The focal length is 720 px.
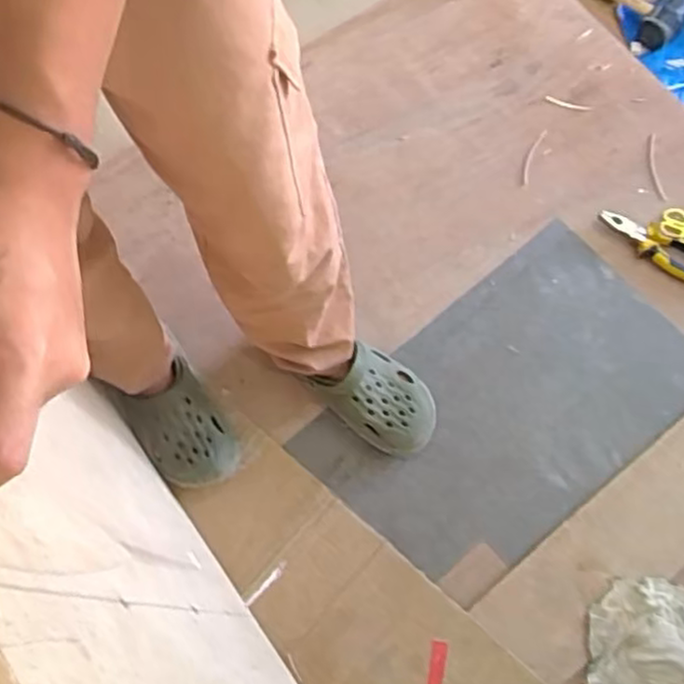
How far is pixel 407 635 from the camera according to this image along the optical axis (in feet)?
3.02

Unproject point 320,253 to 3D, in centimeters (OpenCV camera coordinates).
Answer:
(-2.4, -9.5, 78.6)

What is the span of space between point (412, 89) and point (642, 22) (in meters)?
0.53

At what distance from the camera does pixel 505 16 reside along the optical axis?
132.8cm

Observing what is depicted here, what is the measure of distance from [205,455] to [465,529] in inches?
14.41

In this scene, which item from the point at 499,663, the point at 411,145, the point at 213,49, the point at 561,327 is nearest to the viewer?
the point at 213,49

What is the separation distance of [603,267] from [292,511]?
0.61m

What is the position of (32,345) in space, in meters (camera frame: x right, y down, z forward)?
(-0.120, 0.001, 0.282)

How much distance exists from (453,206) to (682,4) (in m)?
0.64

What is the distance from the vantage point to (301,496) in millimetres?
994

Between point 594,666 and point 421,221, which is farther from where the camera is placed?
point 421,221

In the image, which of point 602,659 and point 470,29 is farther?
point 470,29

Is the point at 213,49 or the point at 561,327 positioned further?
the point at 561,327

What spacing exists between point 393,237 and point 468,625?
58.0 centimetres

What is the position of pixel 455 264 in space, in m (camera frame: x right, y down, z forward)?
(0.176, -0.121, 1.132)

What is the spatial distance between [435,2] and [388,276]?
55.8 cm

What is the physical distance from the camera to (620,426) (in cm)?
103.4

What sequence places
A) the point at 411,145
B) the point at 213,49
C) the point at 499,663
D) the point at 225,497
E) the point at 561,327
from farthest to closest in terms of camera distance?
the point at 411,145 > the point at 561,327 > the point at 225,497 > the point at 499,663 > the point at 213,49

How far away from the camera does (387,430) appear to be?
0.98 meters

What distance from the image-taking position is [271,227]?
2.147 feet

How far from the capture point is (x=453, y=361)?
107.5 centimetres

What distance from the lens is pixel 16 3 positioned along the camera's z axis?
285mm

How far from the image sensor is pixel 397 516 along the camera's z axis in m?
0.99
